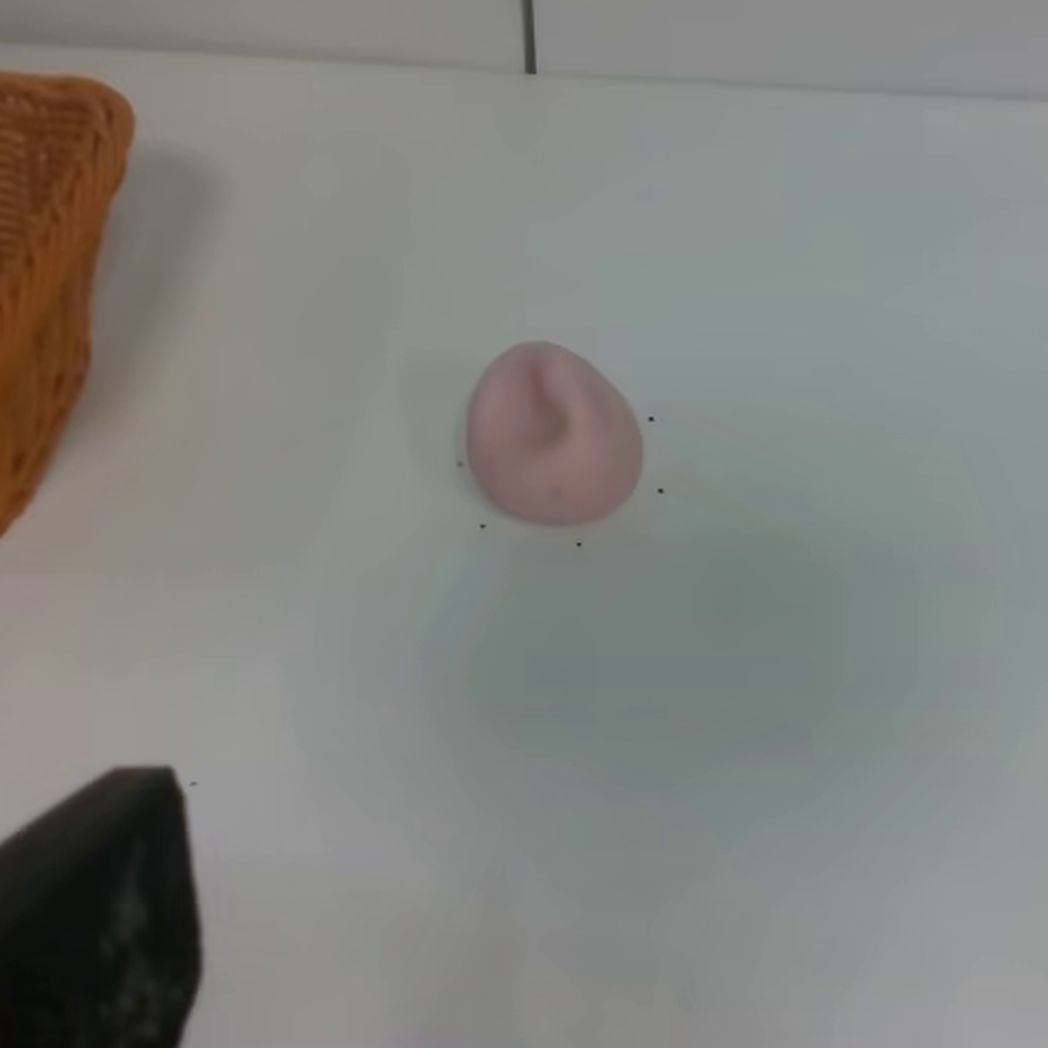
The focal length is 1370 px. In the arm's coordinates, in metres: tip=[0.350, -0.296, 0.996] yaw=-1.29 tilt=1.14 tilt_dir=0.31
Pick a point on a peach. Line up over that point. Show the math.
Peach: pixel (553, 433)
Going straight down, the gripper lands: below the image
Error right in the image ≈ -0.047 m
Error up in the image ≈ 0.287 m
Image right, in the arm's axes = (cos(yaw), sin(yaw)) = (cos(-1.29), sin(-1.29)) = (0.277, -0.961)
Image up, in the arm's axes = (-sin(yaw), cos(yaw)) = (0.961, 0.277)
Move = error right × image right + error up × image up = -0.047 × (0.277, -0.961) + 0.287 × (0.961, 0.277) = (0.263, 0.125) m
Target = tip + move = (0.350, -0.296) + (0.263, 0.125) = (0.613, -0.171) m
Length of the move = √(0.263² + 0.125²) = 0.291 m
Lined up before moving (within 0.02 m)? 0.291 ≥ 0.02, so no
